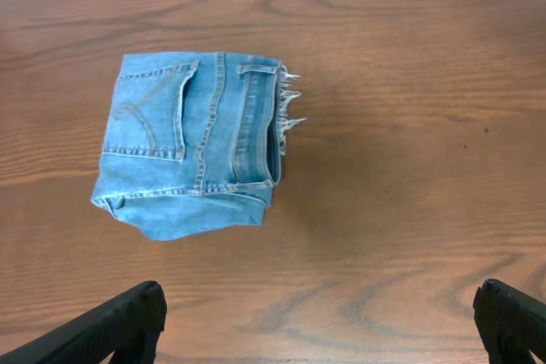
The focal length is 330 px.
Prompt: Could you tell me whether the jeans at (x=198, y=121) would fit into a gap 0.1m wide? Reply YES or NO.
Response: NO

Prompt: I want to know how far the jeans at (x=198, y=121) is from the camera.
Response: Somewhere near 0.394m.

